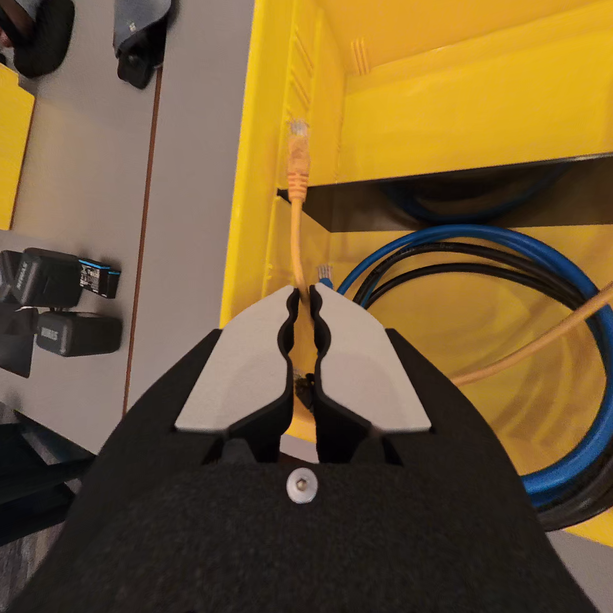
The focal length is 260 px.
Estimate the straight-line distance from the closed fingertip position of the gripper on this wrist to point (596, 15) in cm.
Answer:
23.5

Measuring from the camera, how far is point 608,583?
0.454ft

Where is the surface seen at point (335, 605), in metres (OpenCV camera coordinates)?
(0.004, 0.042, 0.036)

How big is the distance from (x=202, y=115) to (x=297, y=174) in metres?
0.246

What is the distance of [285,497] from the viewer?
48mm

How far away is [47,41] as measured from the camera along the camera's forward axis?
1.469ft

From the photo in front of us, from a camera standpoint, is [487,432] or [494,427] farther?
[494,427]

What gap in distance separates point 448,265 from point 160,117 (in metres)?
0.373

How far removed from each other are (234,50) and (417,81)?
8.16 inches

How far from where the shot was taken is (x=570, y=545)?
0.477 feet

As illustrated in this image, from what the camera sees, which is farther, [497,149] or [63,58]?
[63,58]

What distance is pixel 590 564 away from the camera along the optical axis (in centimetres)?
14.2

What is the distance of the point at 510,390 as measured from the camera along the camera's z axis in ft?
0.522

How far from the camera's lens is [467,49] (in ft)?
0.582

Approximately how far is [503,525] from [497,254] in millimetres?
147

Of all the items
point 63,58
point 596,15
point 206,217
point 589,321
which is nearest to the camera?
point 589,321

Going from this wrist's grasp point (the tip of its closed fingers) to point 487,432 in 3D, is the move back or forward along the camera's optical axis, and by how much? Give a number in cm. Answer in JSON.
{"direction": "back", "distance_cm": 8.1}

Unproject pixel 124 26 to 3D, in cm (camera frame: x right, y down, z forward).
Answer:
(-23.0, -35.4, 32.5)

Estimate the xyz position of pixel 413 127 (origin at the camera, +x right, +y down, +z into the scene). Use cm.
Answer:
(7.9, -13.3, 19.0)

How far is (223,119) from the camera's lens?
27.5cm

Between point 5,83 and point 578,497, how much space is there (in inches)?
34.83

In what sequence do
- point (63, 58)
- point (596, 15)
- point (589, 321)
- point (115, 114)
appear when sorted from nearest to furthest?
1. point (589, 321)
2. point (596, 15)
3. point (115, 114)
4. point (63, 58)

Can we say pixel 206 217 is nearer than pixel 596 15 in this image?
No

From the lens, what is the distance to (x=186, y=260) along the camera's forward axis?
286 mm

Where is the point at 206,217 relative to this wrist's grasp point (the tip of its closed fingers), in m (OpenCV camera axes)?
(-0.107, -0.086, 0.134)

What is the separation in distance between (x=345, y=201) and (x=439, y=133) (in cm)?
9.9

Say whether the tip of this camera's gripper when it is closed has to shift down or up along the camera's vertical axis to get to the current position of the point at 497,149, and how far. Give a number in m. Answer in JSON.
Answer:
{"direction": "up", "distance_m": 0.093}
